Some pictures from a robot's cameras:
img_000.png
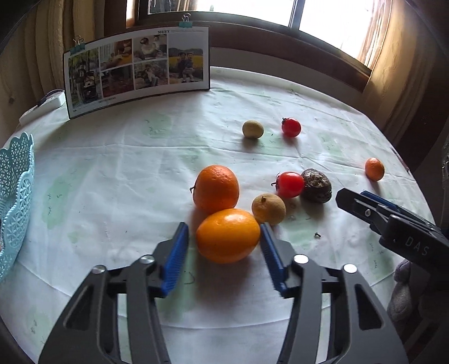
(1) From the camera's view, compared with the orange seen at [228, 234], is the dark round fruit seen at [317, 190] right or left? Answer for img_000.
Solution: Right
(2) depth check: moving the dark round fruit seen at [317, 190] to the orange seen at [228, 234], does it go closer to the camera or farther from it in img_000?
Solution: Closer
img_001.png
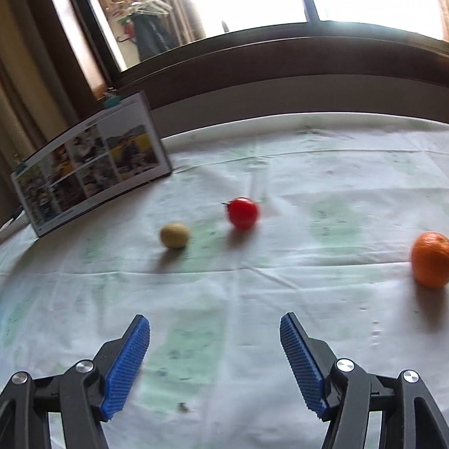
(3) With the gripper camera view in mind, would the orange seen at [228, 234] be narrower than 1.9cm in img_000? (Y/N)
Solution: N
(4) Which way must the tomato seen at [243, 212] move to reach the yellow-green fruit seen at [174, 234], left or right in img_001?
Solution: Left
